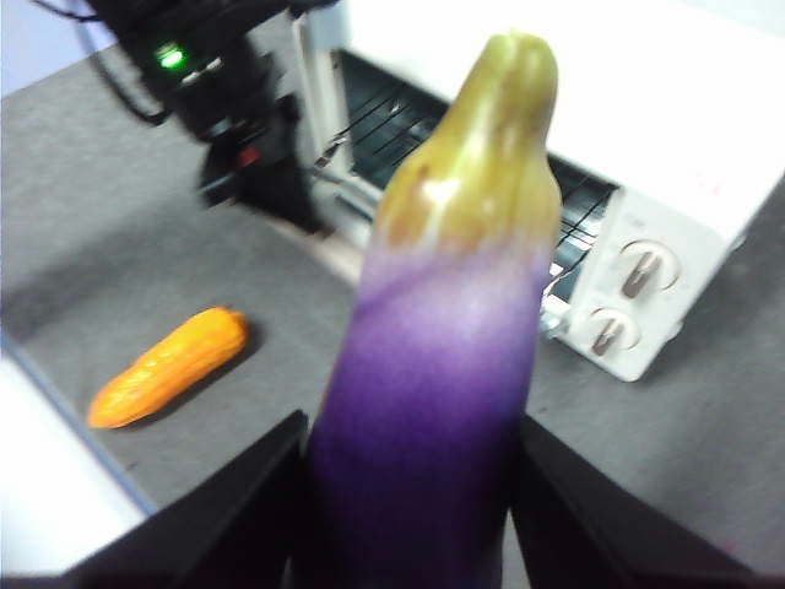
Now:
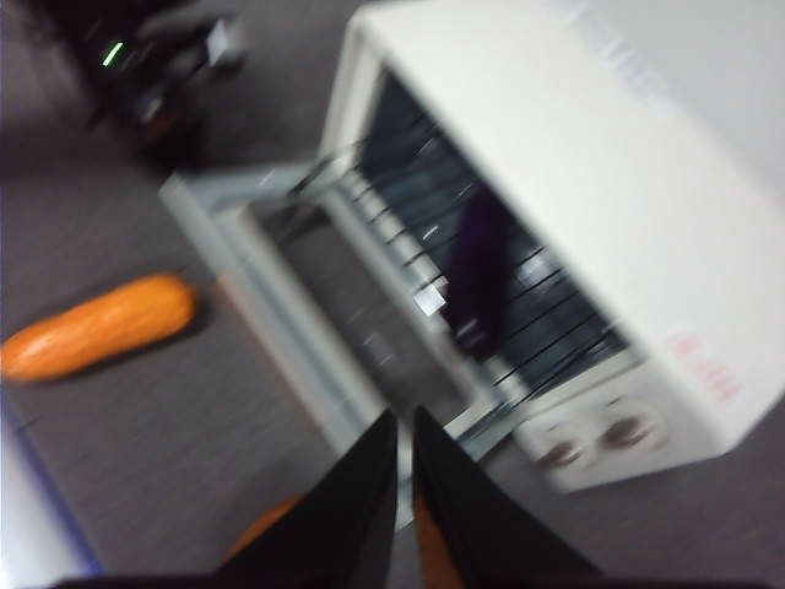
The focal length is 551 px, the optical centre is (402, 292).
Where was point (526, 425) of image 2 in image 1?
[572, 328]
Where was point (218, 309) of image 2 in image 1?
[266, 330]
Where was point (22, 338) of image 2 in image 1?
[106, 393]
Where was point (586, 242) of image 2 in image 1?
hidden
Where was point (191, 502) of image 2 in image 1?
hidden
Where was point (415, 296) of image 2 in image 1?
hidden
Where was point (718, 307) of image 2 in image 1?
[682, 133]
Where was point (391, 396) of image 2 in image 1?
hidden
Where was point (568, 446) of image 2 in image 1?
[608, 322]
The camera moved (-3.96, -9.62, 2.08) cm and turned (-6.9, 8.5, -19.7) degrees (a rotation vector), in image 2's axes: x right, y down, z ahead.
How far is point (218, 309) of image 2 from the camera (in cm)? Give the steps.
Same point in image 1: (266, 330)
Lens distortion: small
With the camera's turn undone = (266, 330) rotated by (6.9, -8.5, 19.7) degrees = (182, 200)
Disparity in y = 200 - 309 = -109 px
Pixels from centre = 200 - 292 = -92 px
Depth = (focal length · move down - pixels from centre · move ahead) / disparity = (551 · (-9.62) - (-92) · 2.08) / (-109) = (-5300.62 - (-191.36)) / (-109) = -5109.26 / (-109) = 46.9 cm
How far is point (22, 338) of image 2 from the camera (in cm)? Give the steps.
Same point in image 1: (106, 393)
Lens distortion: small
With the camera's turn undone = (106, 393) rotated by (6.9, -8.5, 19.7) degrees = (-14, 203)
Disparity in y = 203 - 338 = -135 px
Pixels from centre = 203 - 292 = -89 px
Depth = (focal length · move down - pixels from centre · move ahead) / disparity = (551 · (-9.62) - (-89) · 2.08) / (-135) = (-5300.62 - (-185.12)) / (-135) = -5115.5 / (-135) = 37.9 cm
